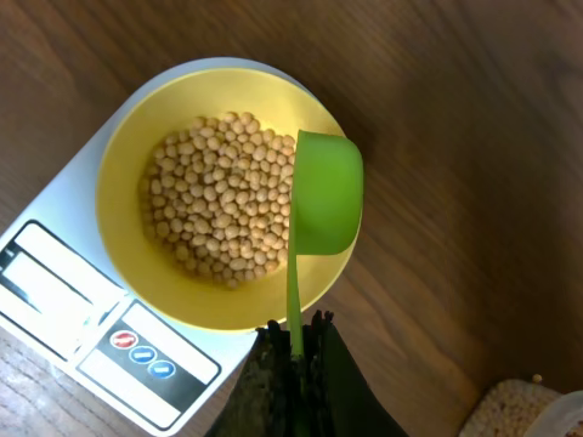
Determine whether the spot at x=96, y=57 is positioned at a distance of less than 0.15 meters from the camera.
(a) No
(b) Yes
a
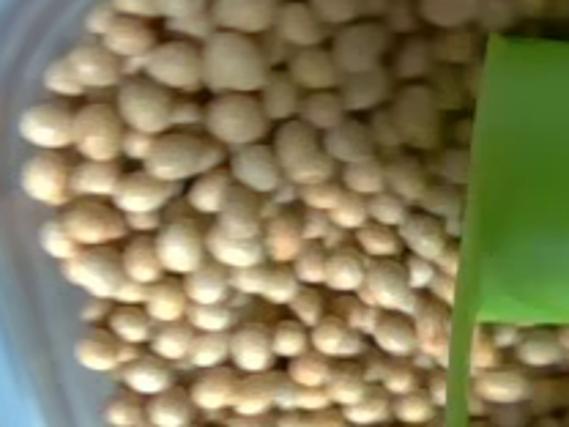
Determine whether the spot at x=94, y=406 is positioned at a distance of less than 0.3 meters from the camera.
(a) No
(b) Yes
b
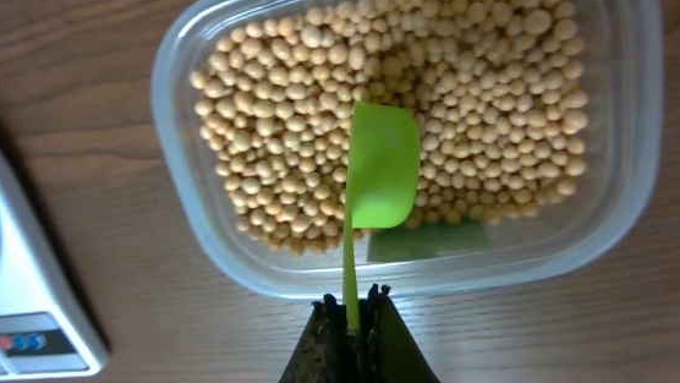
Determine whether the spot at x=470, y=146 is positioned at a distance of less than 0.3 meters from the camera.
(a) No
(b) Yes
b
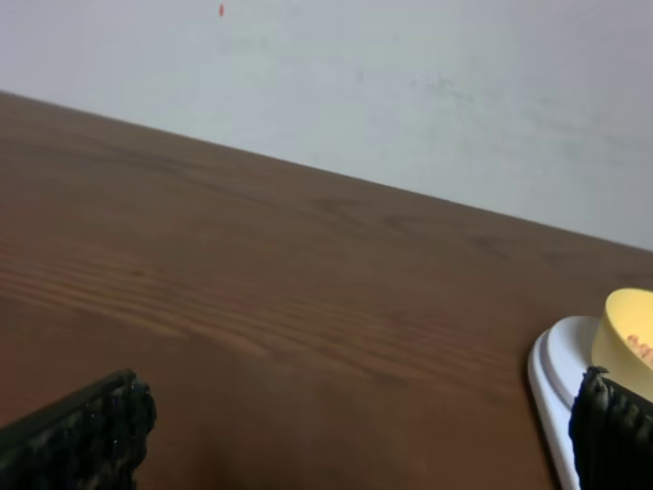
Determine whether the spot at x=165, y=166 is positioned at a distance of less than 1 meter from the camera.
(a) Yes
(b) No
a
